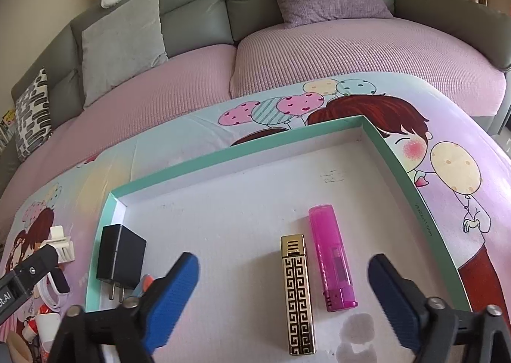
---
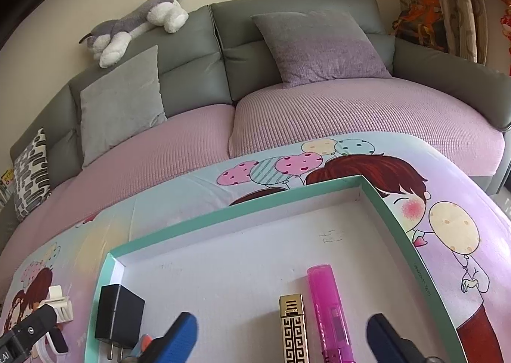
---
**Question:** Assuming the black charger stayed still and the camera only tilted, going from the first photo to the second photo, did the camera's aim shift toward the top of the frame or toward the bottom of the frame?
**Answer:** Toward the top of the frame.

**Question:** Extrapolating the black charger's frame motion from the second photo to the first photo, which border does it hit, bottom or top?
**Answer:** Top.

